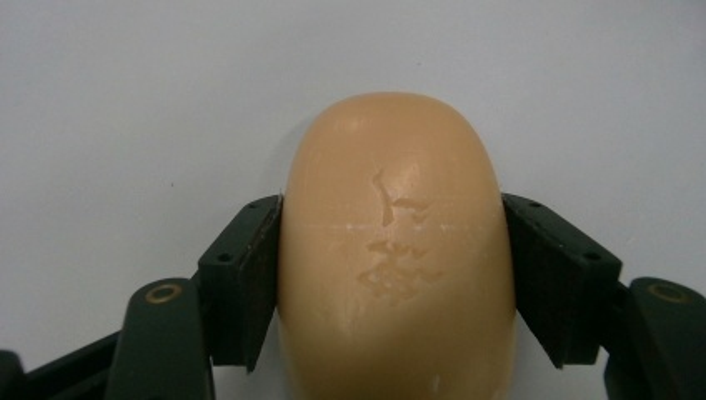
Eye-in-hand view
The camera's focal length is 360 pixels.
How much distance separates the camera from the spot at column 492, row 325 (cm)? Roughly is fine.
Around 7 cm
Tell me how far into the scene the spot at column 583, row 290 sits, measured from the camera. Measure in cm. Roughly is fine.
Around 6 cm
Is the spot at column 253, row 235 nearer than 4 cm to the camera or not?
No
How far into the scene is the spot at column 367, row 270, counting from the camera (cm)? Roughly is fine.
Around 7 cm
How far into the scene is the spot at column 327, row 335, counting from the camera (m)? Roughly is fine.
Around 0.07 m
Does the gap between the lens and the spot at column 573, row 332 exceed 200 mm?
No
